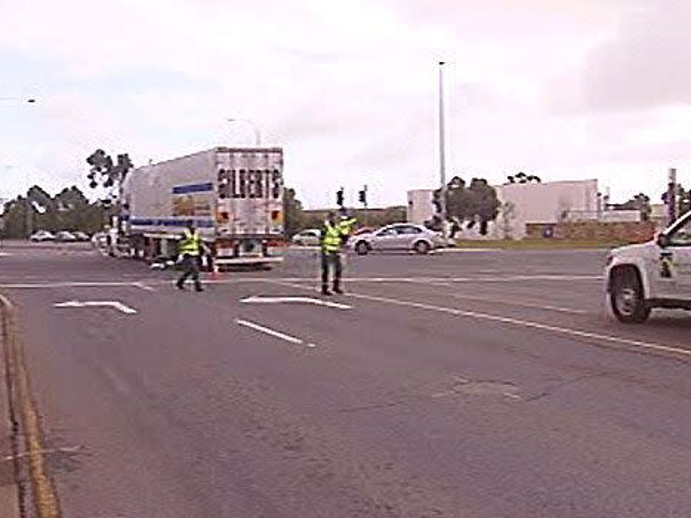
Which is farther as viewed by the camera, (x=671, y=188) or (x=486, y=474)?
(x=671, y=188)

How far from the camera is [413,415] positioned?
1143cm

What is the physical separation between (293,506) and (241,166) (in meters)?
34.9

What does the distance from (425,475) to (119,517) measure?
2052mm

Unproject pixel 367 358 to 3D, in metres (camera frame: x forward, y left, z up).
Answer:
(15.80, -0.25, -1.13)

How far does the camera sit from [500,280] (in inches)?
1387

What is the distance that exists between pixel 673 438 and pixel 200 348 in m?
8.33

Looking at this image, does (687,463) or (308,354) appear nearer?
(687,463)

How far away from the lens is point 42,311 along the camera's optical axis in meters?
25.2

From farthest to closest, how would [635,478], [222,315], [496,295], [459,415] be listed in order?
[496,295] > [222,315] > [459,415] > [635,478]

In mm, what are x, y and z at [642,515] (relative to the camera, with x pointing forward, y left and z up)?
(7654, -1623, -1402)

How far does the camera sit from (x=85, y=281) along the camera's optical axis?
3688 centimetres

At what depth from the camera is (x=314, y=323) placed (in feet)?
69.4

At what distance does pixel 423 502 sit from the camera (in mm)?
8110

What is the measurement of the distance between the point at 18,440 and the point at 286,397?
9.27 ft

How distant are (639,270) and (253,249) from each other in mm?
24233

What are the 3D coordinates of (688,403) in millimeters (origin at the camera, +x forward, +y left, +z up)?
(11828, -2893, -1216)

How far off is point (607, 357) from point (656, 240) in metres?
4.72

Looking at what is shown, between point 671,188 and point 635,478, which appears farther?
point 671,188

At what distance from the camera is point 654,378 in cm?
1357

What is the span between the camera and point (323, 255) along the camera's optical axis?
2876 centimetres

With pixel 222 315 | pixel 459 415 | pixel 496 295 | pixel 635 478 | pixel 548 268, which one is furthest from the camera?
pixel 548 268

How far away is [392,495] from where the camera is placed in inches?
328
